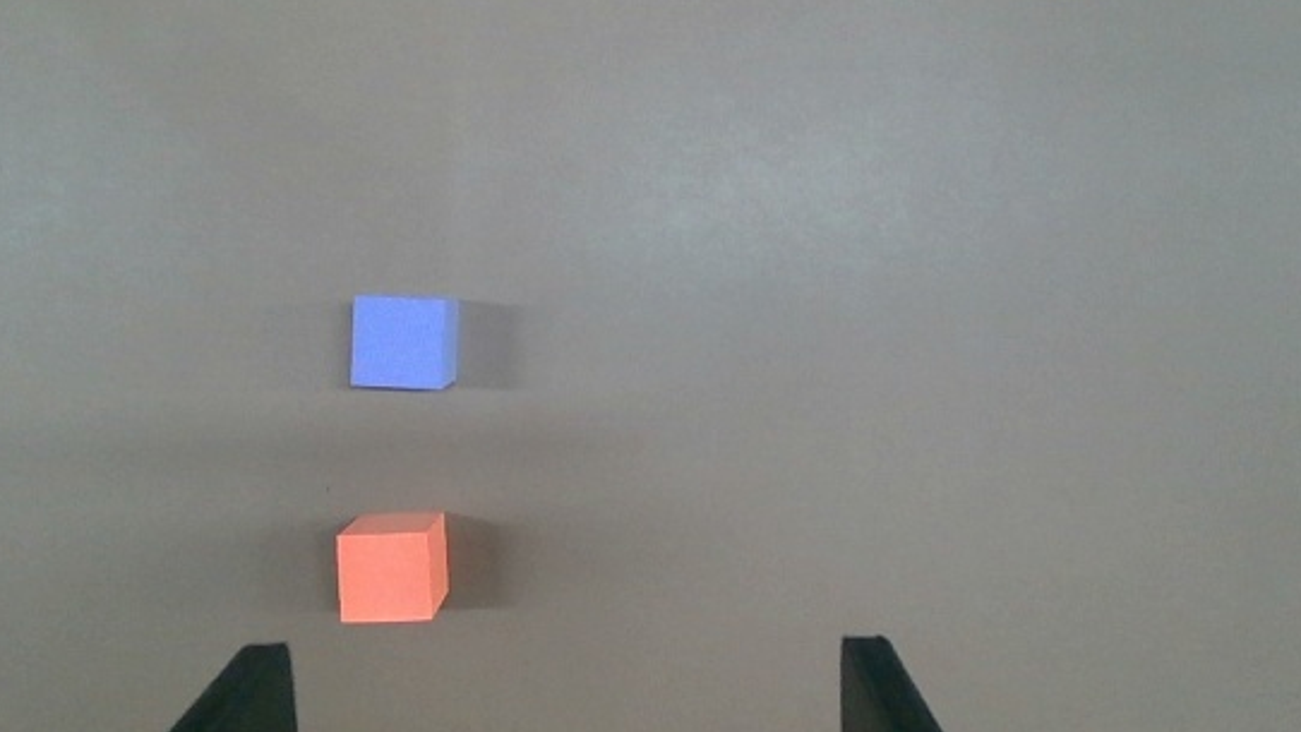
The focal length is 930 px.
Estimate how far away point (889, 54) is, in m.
0.67
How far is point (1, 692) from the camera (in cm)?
69.2
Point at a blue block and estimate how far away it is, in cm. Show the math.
Location: (402, 337)
Edge pixels: (354, 340), (457, 345)
Apparent size = √((457 − 354)² + (345 − 340)²) = 103 px
True size ≈ 6.8 cm
Depth = focal length × true size / apparent size = 930 × 6.8 / 103 = 61.4 cm
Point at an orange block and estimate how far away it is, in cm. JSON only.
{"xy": [392, 555], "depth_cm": 62.5}
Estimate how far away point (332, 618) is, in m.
0.69
